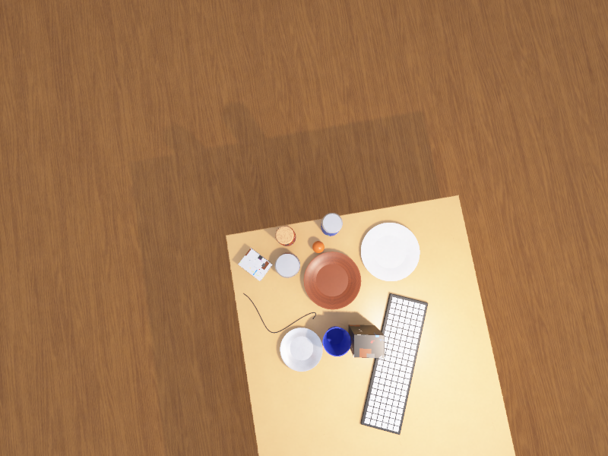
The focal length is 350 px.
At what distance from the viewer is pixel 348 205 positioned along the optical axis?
1.97m

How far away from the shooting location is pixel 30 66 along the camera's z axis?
6.898 feet

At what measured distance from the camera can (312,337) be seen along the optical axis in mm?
1183

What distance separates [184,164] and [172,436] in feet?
4.83

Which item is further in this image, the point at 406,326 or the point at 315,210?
the point at 315,210

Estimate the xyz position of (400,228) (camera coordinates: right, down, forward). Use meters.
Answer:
(0.331, 0.001, 1.210)

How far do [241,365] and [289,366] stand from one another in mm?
838

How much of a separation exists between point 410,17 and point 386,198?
1.09 m

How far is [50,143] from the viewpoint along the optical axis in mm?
2053

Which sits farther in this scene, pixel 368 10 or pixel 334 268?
pixel 368 10

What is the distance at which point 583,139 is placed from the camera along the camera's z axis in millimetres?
1972

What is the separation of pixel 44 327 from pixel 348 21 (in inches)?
96.11

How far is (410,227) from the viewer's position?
1.22 m

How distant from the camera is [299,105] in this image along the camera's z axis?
2.04 m

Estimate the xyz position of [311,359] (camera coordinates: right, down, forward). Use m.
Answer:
(0.027, 0.436, 1.180)

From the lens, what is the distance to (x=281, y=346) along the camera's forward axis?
1.18 m
